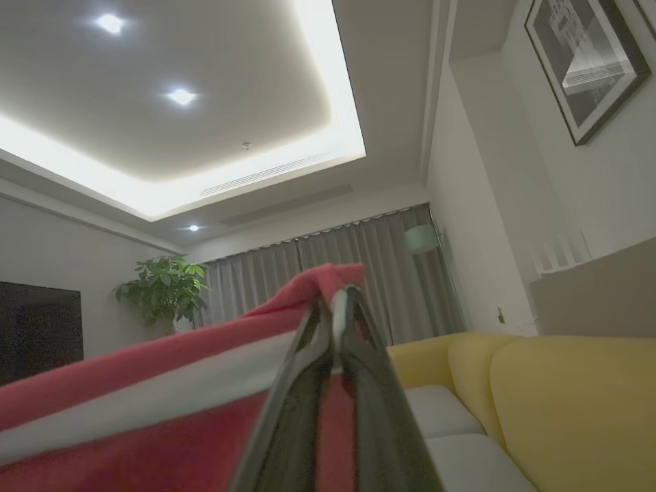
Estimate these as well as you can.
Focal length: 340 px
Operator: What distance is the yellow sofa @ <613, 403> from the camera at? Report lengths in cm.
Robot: 49.5 centimetres
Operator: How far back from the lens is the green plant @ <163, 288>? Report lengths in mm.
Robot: 3115 millimetres
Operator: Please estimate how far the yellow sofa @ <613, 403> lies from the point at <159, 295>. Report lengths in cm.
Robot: 327.0 centimetres
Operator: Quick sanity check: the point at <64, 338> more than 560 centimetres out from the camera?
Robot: no
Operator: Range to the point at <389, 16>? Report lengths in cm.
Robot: 184.9 centimetres
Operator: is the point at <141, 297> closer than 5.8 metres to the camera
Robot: yes
